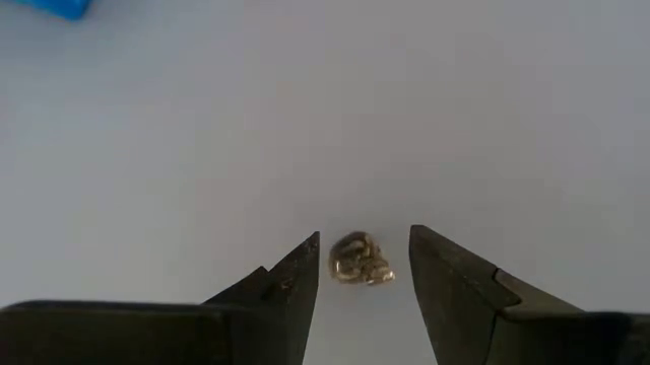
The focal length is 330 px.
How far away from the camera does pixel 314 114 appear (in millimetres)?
146

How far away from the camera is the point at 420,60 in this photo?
0.467 feet

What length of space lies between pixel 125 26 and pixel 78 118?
5.3 centimetres

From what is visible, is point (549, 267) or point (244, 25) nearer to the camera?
point (549, 267)

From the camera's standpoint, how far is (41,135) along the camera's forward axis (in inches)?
6.56

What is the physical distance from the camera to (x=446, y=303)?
0.256 ft

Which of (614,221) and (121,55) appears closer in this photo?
(614,221)

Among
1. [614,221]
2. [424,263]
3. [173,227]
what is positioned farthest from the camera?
[173,227]

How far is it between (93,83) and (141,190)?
64mm

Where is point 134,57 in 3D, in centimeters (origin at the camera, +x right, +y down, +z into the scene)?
(-9.8, -6.5, 16.4)

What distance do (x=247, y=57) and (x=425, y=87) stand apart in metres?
0.083

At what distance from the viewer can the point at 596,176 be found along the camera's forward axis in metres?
0.126

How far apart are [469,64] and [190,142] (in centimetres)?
12.9

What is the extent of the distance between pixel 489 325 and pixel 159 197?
14.3 cm

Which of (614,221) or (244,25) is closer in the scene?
(614,221)

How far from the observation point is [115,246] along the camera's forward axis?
15.2cm

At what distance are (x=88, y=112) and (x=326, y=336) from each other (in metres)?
0.158

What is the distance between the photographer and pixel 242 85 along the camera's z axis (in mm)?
153

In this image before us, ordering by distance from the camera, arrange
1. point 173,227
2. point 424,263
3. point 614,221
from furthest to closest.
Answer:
point 173,227 → point 614,221 → point 424,263

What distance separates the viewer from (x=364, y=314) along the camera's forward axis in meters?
0.132

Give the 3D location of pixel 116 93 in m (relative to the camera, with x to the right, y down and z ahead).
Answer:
(-0.106, -0.046, 0.163)

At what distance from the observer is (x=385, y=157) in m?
0.139

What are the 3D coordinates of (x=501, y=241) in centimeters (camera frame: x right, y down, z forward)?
(6.8, 2.2, 12.8)
